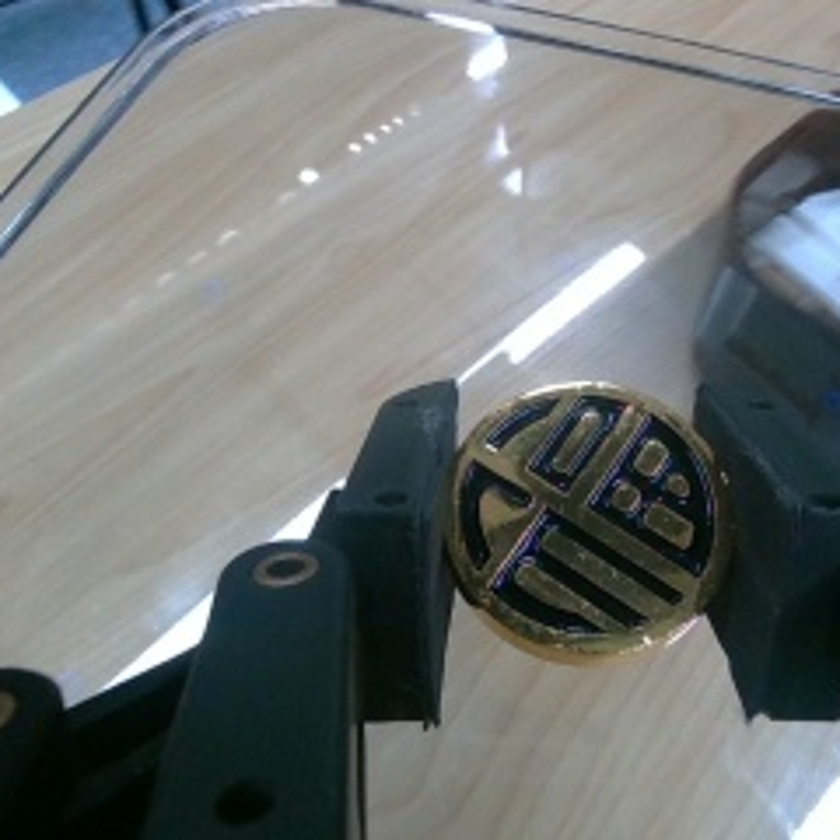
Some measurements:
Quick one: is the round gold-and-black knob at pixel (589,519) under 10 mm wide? no
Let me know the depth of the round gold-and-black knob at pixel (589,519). around 3.6 in
